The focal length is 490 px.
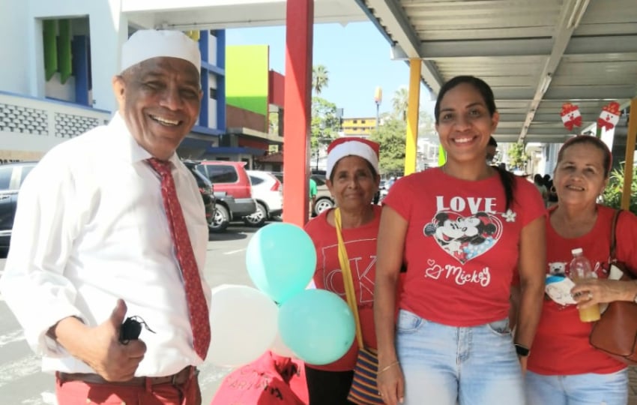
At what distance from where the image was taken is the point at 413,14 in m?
6.32

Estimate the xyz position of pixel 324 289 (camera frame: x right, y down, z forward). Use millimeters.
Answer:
(30, 410, 2320)

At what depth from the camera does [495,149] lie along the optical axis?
15.3 ft

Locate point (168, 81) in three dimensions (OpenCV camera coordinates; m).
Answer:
(-0.46, -0.37, 1.50)

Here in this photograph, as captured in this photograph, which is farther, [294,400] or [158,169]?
[294,400]

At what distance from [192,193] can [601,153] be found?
5.69ft

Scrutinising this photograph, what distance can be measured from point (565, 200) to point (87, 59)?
19.2 m

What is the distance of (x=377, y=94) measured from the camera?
54281 millimetres

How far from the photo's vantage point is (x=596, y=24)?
6387 millimetres

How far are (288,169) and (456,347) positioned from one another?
1.93 m

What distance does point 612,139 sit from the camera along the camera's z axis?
1514cm

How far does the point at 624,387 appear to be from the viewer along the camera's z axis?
198cm

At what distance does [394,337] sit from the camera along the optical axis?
1.79m

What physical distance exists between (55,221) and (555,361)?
6.25ft

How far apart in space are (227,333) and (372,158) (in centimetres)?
103

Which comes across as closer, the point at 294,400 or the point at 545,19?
the point at 294,400

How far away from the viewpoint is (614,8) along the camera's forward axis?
19.0 ft

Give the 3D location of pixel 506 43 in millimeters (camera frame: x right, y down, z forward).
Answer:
(2808, -2382, 7324)

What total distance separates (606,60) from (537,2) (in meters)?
3.13

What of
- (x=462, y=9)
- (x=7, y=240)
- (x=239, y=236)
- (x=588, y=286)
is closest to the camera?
(x=588, y=286)

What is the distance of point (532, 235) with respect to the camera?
5.86 ft

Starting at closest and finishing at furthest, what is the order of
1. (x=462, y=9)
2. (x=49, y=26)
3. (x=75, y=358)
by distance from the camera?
(x=75, y=358), (x=462, y=9), (x=49, y=26)

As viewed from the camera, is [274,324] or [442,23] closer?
[274,324]
